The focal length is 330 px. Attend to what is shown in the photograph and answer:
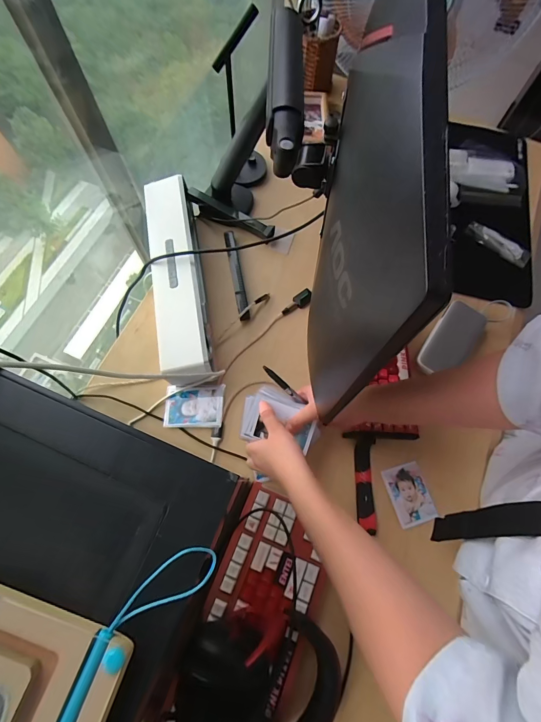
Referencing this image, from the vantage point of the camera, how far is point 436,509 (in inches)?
20.70

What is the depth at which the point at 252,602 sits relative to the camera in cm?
44.6

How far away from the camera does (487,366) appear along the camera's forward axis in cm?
39.2

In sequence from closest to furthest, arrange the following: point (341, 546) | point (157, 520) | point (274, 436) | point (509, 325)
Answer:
1. point (157, 520)
2. point (341, 546)
3. point (274, 436)
4. point (509, 325)

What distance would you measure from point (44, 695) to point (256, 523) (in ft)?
1.118

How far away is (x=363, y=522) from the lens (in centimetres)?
50.5

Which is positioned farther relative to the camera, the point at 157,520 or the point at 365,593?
the point at 365,593

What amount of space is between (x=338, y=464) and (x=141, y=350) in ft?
1.304

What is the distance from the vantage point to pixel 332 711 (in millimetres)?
426

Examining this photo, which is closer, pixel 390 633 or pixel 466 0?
pixel 390 633

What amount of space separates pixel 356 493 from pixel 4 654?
17.89 inches

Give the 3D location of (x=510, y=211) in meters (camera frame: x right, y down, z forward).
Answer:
(0.532, -0.331, 0.734)

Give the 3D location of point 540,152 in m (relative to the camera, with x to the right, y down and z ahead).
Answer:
(0.664, -0.514, 0.816)

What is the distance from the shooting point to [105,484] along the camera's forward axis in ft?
0.633

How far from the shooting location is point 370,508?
0.516 meters

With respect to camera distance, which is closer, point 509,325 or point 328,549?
point 328,549

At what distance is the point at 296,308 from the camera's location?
632mm

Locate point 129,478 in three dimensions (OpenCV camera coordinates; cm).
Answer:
(-8.3, 6.9, 19.5)

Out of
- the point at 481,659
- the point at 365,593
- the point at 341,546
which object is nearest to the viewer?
the point at 481,659

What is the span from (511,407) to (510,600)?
0.585ft

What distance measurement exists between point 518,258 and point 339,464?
0.562 metres

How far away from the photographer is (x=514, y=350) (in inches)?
14.33

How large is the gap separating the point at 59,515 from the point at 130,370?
0.430 m
